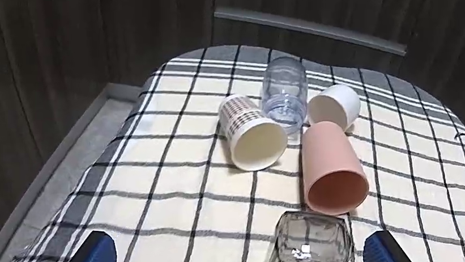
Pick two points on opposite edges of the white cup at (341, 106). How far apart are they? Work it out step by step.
Real size ≈ 7.8 cm
Edge pixels: (309, 100), (360, 111)
Size in pixels = √((360 − 309)² + (111 − 100)²) = 52 px
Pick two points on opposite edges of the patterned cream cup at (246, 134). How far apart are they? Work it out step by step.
Real size ≈ 6.2 cm
Edge pixels: (229, 155), (263, 116)
Size in pixels = √((263 − 229)² + (155 − 116)²) = 52 px
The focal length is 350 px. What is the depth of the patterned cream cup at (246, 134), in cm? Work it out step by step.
Distance from the camera = focal length × real size / size in pixels = 350 × 6.2 / 52 = 41.7 cm
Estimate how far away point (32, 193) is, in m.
0.85
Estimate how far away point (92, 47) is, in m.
1.04
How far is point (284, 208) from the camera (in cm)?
40.6
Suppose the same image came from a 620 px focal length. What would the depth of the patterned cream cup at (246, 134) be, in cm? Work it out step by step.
Distance from the camera = focal length × real size / size in pixels = 620 × 6.2 / 52 = 73.9 cm
